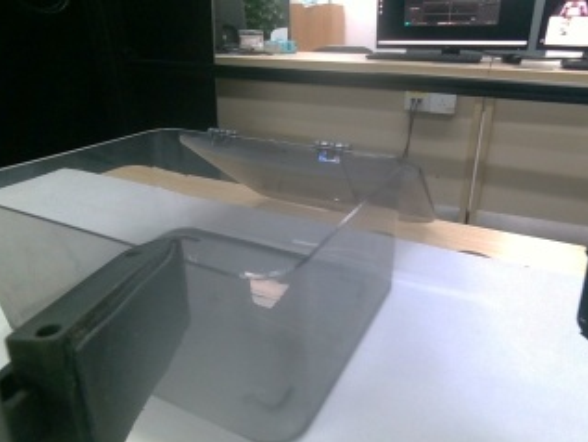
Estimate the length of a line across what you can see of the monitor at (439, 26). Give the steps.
Actual size ≈ 60.0 cm
Edge pixels: (377, 26), (531, 26)
Size in the image = 531 - 377 = 154 px
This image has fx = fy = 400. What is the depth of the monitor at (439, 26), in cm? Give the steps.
Depth = focal length · actual size / size in the image = 400 · 60.0 / 154 = 155.8 cm
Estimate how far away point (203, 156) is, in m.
0.36
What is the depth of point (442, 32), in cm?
159.9
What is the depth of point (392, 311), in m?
0.29
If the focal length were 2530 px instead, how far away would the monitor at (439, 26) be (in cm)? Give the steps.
Depth = focal length · actual size / size in the image = 2530 · 60.0 / 154 = 985.7 cm
